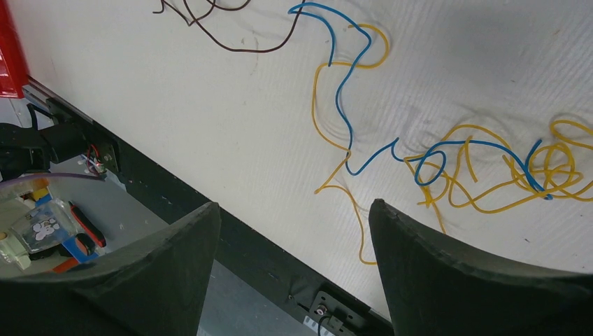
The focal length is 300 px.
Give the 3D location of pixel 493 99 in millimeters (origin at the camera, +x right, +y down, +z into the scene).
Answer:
(129, -46, 196)

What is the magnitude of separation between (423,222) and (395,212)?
0.541 ft

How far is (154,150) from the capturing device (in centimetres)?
45.1

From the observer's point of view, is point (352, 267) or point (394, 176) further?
point (352, 267)

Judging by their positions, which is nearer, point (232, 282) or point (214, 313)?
point (232, 282)

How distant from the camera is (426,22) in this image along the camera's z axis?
0.196m

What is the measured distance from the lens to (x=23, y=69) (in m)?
0.564

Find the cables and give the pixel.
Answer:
[473, 173]

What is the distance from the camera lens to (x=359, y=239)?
316mm

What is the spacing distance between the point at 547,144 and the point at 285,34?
0.205 metres

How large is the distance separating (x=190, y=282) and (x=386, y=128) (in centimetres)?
19.1

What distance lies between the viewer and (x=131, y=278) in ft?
0.231

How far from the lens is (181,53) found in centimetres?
32.8

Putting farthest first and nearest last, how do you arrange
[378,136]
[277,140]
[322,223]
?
[322,223]
[277,140]
[378,136]

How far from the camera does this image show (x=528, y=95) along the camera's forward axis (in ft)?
0.608

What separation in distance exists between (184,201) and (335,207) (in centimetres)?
27.1

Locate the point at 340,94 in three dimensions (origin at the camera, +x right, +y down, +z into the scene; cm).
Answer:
(3.7, -6.3, 25.1)

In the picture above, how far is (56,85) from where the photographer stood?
20.75 inches
